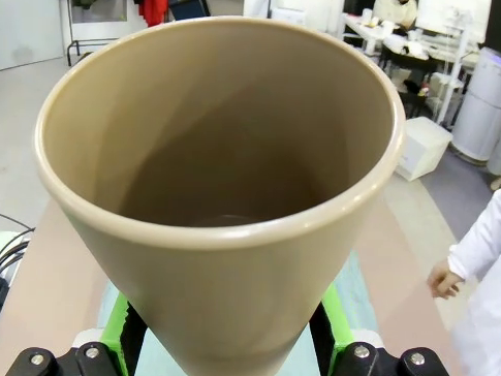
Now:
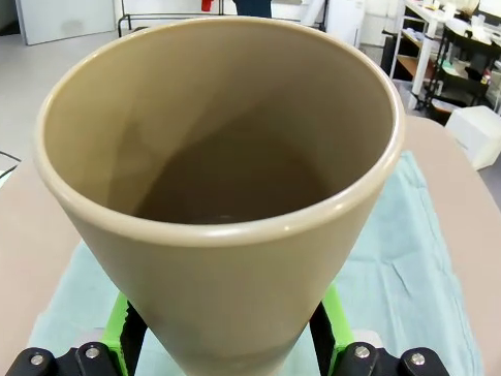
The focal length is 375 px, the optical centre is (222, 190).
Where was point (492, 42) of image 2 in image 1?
[428, 57]
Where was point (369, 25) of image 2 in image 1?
hidden
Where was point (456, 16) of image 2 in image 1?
[394, 31]
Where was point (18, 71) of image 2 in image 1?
out of view
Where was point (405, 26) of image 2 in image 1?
[345, 43]
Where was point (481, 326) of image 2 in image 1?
[389, 339]
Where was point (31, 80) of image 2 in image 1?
out of view
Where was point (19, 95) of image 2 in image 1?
out of view
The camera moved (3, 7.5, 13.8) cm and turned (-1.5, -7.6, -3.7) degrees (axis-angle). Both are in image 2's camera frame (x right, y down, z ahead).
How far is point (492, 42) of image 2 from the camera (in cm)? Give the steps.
Same point in image 1: (428, 57)
Lens distortion: too large to triangulate
Depth ≈ 185.7 cm
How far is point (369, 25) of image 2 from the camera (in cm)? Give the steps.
Same point in image 1: hidden, so can't triangulate
Depth ≈ 343.4 cm
